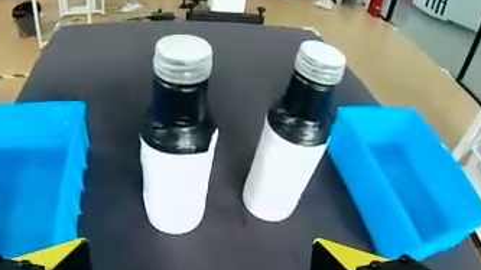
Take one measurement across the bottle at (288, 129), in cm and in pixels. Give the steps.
Physical size ≈ 5.8 cm
Edge pixels: (265, 122), (326, 142)
Size in the image = √((326 − 265)² + (142 − 122)²) = 64 px
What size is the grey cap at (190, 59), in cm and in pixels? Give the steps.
Physical size ≈ 3.8 cm
Edge pixels: (153, 59), (211, 59)
Size in the image = 211 − 153 = 58 px
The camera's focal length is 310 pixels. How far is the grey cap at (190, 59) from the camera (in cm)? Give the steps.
Distance from the camera = focal length × physical size ÷ size in the image = 310 × 3.8 ÷ 58 = 20.3 cm
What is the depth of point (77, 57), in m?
0.552
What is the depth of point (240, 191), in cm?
36.2
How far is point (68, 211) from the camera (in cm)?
25.2
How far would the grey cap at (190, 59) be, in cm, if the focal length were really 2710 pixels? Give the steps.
Distance from the camera = focal length × physical size ÷ size in the image = 2710 × 3.8 ÷ 58 = 177.6 cm
